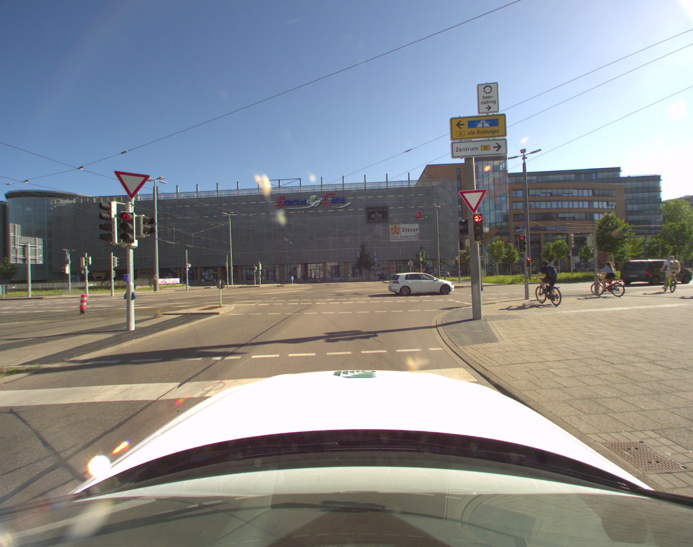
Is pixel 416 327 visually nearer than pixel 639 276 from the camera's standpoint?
Yes

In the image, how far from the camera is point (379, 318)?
28.6 feet

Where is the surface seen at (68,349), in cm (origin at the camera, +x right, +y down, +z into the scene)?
(-578, 156, 530)

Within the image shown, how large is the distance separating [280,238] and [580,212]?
77487 millimetres

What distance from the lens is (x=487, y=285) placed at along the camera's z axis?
23.0 metres

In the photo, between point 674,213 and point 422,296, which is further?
point 674,213

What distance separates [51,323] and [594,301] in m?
19.6

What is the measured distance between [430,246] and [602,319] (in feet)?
186

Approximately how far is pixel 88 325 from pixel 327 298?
973cm

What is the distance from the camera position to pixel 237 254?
6452 cm

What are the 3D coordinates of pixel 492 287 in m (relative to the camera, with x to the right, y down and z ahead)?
(11.18, 1.23, 20.49)

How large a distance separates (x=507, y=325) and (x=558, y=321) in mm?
1489

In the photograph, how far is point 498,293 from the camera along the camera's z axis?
54.0 ft

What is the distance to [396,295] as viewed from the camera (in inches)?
650

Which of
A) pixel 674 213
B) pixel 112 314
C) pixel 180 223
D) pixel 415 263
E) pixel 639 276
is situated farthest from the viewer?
pixel 674 213

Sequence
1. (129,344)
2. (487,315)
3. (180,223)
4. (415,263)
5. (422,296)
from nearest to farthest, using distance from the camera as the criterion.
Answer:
(129,344) → (487,315) → (422,296) → (415,263) → (180,223)

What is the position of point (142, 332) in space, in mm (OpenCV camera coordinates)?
(-5584, 1593, 6928)

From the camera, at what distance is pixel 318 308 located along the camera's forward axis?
1122 centimetres

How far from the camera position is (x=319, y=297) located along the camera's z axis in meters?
15.7

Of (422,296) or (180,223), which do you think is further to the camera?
(180,223)

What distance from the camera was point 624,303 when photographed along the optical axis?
9465mm

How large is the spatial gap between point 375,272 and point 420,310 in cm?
5277

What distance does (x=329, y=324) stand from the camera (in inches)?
306
